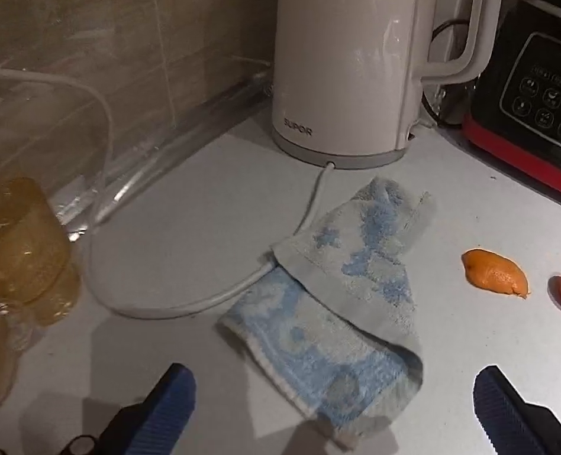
From the viewpoint of this photo, the spot at [331, 432] is 171 mm away.
The distance of the spot at [361, 141] from the spot at [221, 67] is about 177 mm.
The spot at [394, 276] is at a depth of 235 mm.
